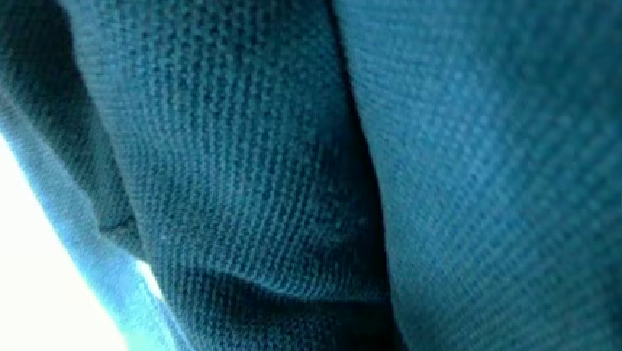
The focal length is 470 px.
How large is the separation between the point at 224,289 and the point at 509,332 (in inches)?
1.63

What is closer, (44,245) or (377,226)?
(377,226)

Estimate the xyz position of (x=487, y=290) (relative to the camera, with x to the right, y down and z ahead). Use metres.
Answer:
(0.024, 0.015, 0.061)

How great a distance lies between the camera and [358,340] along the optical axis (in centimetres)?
7.4

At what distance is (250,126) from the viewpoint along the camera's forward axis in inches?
2.57

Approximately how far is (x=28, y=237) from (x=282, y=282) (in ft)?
0.462

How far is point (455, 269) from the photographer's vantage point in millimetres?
62

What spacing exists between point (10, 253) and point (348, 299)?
0.160 meters

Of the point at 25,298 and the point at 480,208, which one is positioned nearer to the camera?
the point at 480,208

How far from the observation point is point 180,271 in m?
0.072

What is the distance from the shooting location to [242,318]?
0.071 meters

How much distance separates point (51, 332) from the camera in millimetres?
195

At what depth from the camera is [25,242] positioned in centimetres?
17.5

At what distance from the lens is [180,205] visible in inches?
2.75

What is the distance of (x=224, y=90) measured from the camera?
2.50 inches

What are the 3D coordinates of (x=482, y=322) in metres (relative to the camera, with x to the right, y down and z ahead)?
(0.024, 0.020, 0.063)

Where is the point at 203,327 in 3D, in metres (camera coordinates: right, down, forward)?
(-0.016, 0.023, 0.072)

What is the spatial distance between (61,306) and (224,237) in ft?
0.483

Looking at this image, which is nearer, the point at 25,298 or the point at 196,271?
the point at 196,271

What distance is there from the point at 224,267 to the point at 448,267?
0.033 metres

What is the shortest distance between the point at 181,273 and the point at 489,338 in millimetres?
46
